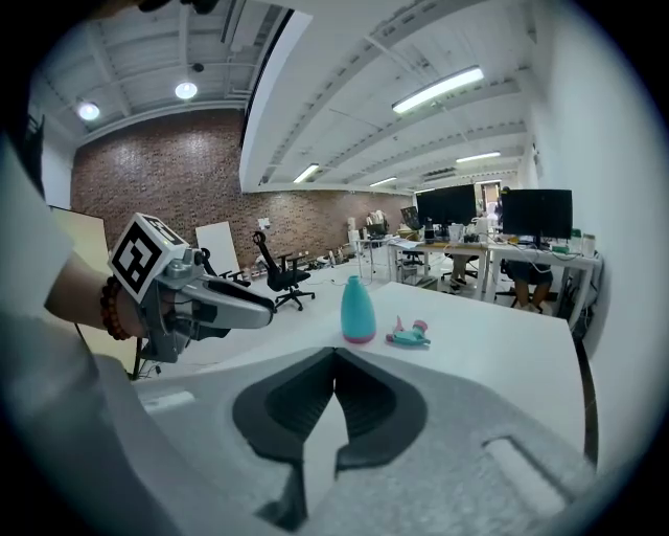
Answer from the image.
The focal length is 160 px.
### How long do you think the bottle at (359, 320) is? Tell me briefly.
About 14.0 cm.

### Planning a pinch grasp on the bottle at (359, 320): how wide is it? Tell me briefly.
6.5 cm wide.

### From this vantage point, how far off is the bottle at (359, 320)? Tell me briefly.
Estimated at 30.9 cm.

